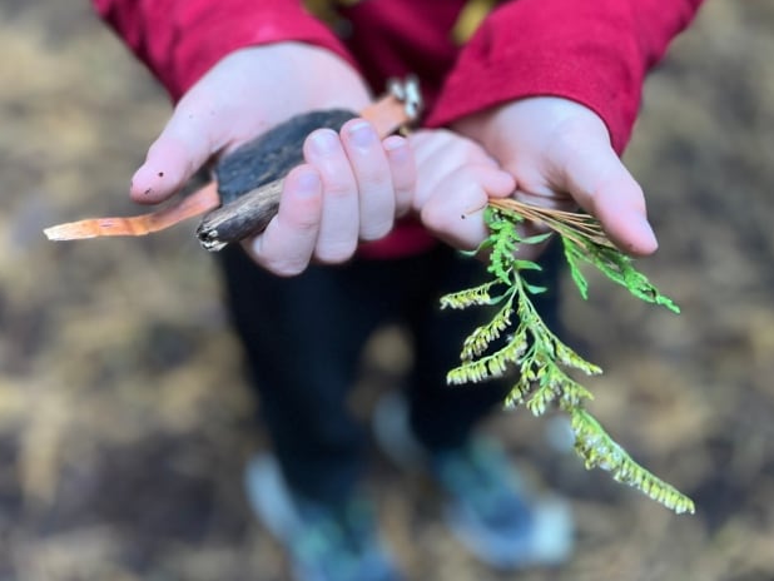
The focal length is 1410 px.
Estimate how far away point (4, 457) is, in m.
0.94
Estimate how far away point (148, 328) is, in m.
1.02
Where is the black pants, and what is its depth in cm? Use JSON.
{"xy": [333, 342], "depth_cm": 74.8}
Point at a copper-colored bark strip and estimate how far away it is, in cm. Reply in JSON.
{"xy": [209, 197], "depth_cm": 59.3}
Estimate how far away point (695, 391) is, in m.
1.00
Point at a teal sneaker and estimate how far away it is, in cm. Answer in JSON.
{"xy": [481, 496], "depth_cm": 93.3}
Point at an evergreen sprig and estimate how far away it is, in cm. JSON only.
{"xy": [541, 339], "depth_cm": 54.0}
